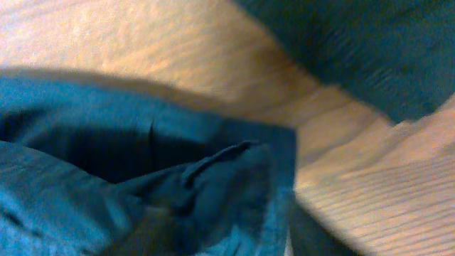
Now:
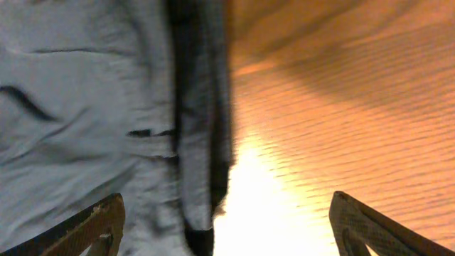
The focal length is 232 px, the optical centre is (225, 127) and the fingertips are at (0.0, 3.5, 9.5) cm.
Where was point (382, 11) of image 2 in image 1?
[371, 147]
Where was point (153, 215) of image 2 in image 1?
out of view
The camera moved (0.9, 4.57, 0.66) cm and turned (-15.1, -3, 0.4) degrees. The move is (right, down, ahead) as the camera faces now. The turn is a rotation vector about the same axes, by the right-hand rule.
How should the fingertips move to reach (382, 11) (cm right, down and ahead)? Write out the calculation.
Same point in image 1: (371, 147)
Lens distortion: small
With the camera's turn undone = (371, 147) rotated by (15.1, 3, -0.4) degrees = (391, 84)
Shift in y = 84 - 11 = 73 px
Pixels from centre = 84 - 127 = -43 px
Depth = (focal length × move down - pixels from centre × move ahead) / shift = (232 × 4.57 - (-43) × 0.66) / 73 = (1060.24 - (-28.38)) / 73 = 1088.62 / 73 = 14.9 cm
Right of the camera ≈ 10.3 cm
Down from the camera ≈ -7.6 cm
From the fingertips = (right, down, depth) - fingertips = (10.3, -7.6, 14.9) - (0.0, 3.5, 9.5) = (10.3, -11.1, 5.4) cm
If I closed now, would that point be between the fingertips? no
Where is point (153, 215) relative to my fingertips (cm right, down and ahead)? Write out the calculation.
Same point in image 1: out of view, so can't triangulate
Depth ≈ 19.0 cm
Right of the camera = (x - centre x) × depth / focal length = (153 - 225) × 19.0 / 232 = -5.9 cm
Down from the camera = (y - centre y) × depth / focal length = (215 - 127) × 19.0 / 232 = 7.2 cm
From the fingertips = (right, down, depth) - fingertips = (-5.9, 7.2, 19.0) - (0.0, 3.5, 9.5) = (-5.9, 3.7, 9.5) cm
If I closed now, would that point be between the fingertips? no
